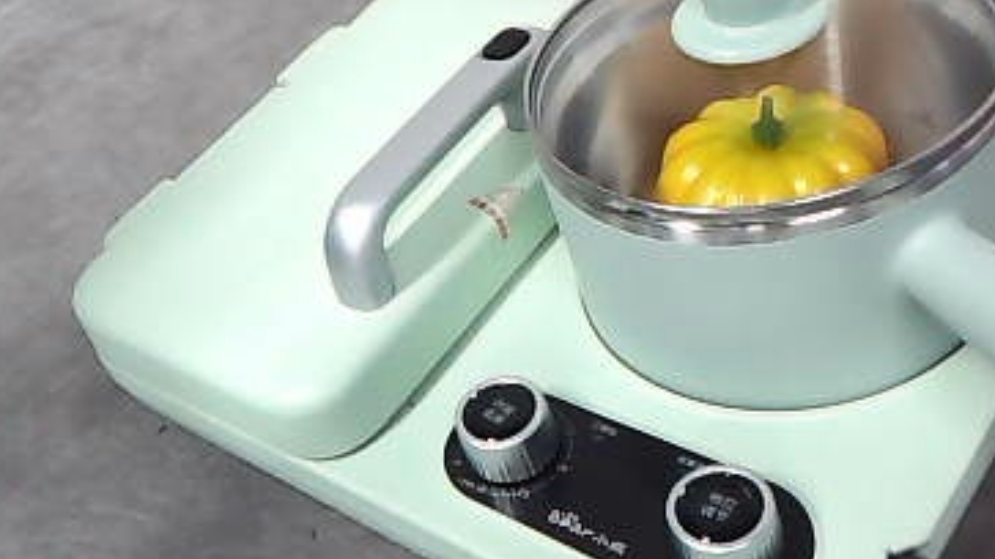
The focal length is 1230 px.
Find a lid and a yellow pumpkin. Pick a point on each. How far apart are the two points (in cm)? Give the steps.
Lid: pixel (878, 15), depth ≈ 42.5 cm
Yellow pumpkin: pixel (788, 141), depth ≈ 42.8 cm
Offset across the image ≈ 5.2 cm
Depth offset = 42.8 - 42.5 = 0.3 cm
Total distance = √(offset across the image² + depth offset²) = √(5.2² + 0.3²) = 5.2 cm
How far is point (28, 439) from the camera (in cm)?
60.3
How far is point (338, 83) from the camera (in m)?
0.578
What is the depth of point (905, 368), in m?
0.405
